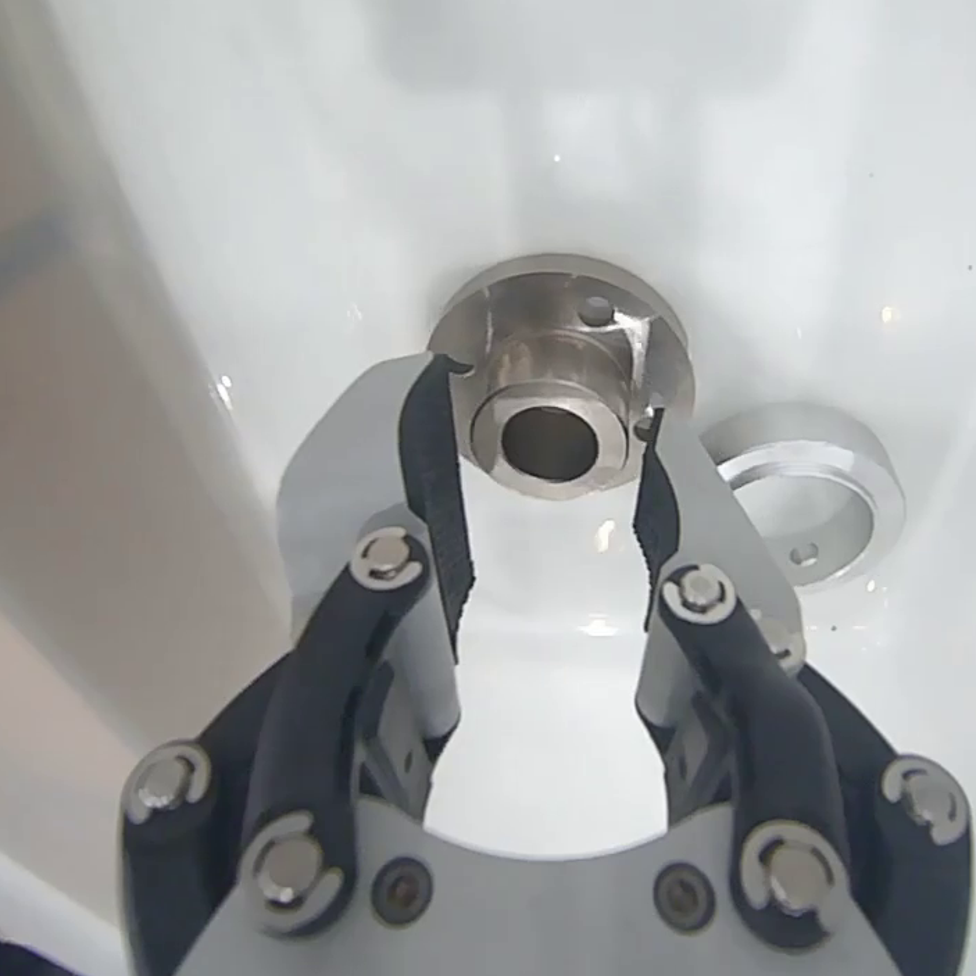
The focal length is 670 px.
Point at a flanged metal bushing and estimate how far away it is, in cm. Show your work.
Location: (572, 351)
Edges: (532, 257), (601, 488)
Size in the image = √((601 - 532)² + (488 - 257)²) = 241 px
True size ≈ 4.6 cm
Depth = focal length · true size / size in the image = 670 · 4.6 / 241 = 12.8 cm
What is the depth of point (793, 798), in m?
0.065
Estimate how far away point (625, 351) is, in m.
0.124
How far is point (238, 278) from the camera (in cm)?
13.6
